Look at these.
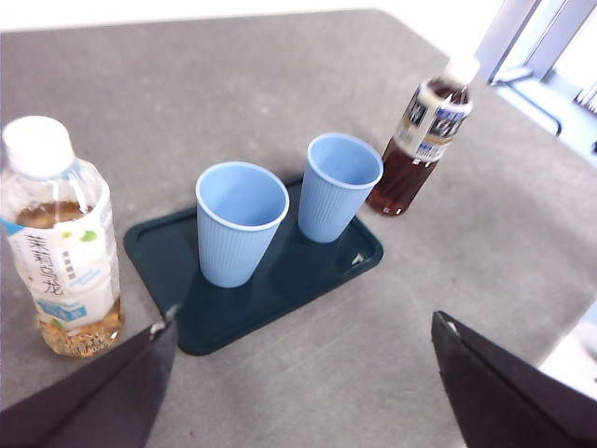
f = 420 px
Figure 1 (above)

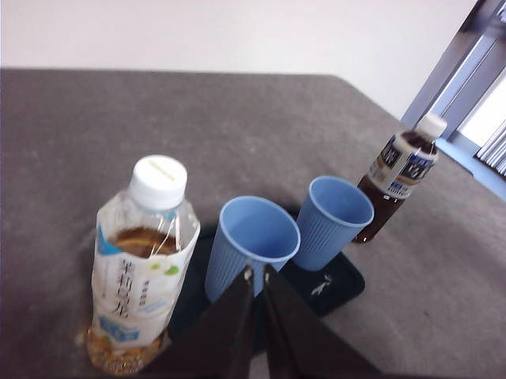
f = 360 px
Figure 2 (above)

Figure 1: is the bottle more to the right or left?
left

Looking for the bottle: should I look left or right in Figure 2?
right

